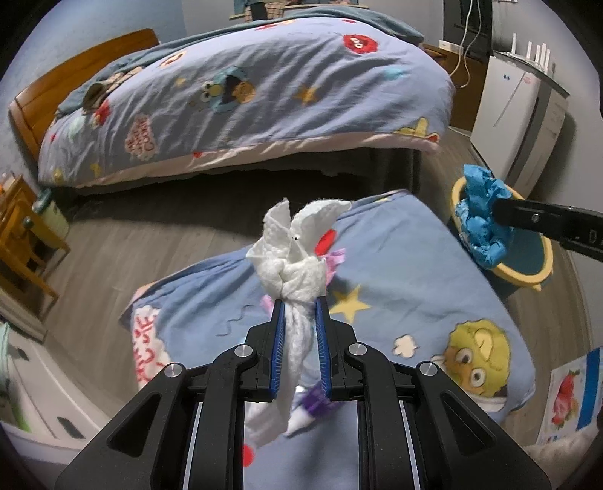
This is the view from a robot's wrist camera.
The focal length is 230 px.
Query: Of the white paper towel @ (298,256) and the spot at (328,194), which is a longer way from the camera?
Result: The spot at (328,194).
Query: How far apart, point to point, are the spot at (498,295) and the white paper towel @ (298,256)? A rough figure will do.
Result: 14 in.
Query: the depth at the spot at (225,178)? A rough figure will do.
Result: 33 in.
Query: How much further away from here is the spot at (143,174) than the spot at (456,293)? A rough figure will do.
Result: 14 in.
